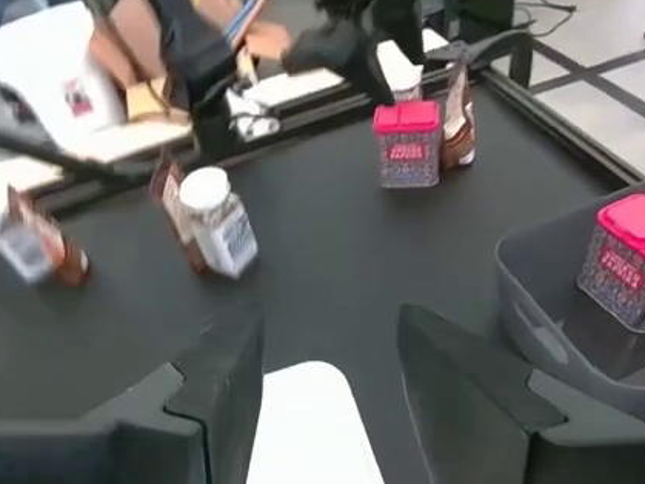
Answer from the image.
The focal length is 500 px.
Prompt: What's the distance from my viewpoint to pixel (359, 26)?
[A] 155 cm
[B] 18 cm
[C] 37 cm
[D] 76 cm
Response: C

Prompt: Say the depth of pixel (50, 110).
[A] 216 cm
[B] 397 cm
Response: A

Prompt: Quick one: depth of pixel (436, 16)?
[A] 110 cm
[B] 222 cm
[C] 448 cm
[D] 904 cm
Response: B

